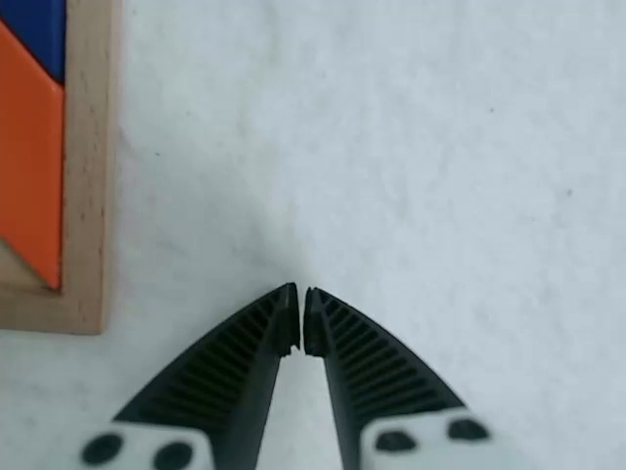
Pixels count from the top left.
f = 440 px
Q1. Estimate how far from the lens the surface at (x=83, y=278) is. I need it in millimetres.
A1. Approx. 114 millimetres

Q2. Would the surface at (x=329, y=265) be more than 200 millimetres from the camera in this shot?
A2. No

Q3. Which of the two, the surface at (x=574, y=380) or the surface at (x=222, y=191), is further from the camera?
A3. The surface at (x=574, y=380)

